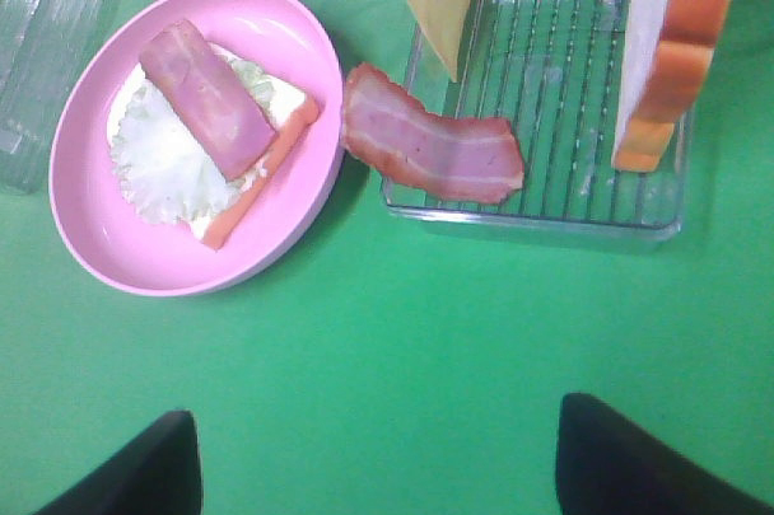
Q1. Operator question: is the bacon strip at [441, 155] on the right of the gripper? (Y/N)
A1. Y

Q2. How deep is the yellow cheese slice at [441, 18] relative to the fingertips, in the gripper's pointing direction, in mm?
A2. 294 millimeters

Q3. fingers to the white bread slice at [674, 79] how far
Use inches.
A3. 5.9 inches

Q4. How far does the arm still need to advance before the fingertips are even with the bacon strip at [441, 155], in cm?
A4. 23.8 centimeters

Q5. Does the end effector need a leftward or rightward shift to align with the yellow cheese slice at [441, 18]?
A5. Right

